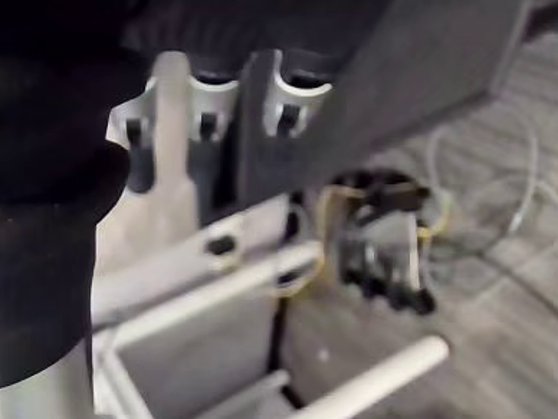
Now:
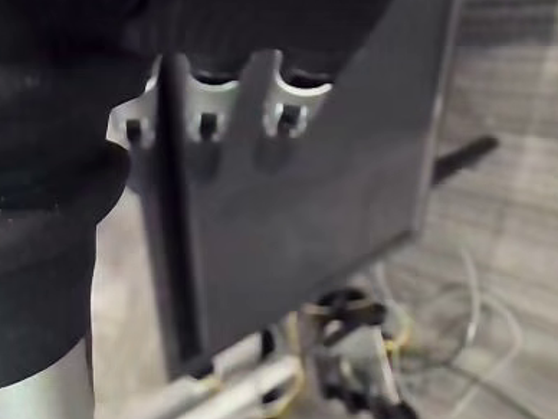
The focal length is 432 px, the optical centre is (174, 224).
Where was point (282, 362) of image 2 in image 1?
[305, 245]
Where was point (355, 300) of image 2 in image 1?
[396, 183]
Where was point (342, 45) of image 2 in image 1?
on the gripper
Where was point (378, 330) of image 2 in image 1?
[413, 217]
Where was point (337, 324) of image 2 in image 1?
[369, 209]
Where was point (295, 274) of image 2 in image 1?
[348, 125]
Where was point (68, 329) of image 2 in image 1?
on the gripper
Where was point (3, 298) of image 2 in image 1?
on the gripper
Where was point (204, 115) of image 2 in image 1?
on the gripper
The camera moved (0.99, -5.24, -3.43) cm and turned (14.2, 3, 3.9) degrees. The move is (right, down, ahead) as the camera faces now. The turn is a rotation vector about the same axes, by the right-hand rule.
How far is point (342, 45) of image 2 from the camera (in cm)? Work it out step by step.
In image 1: it moves with the camera, so can't triangulate
Estimated depth ≈ 8.4 cm
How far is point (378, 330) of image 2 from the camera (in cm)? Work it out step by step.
In image 1: (413, 217)
Lens distortion: small
Without the rotation = (413, 217) rotated by (-14.2, -3, -3.9) degrees = (392, 309)
Disparity in y = 309 − 330 = -21 px
Pixels from centre = 309 − 224 = 85 px
Depth = (focal length × move down − pixels from centre × move ahead) ÷ disparity = (432 × (-5.24) − 85 × (-3.43)) ÷ (-21) = (-2263.68 − (-291.55)) ÷ (-21) = -1972.13 ÷ (-21) = 93.9 cm
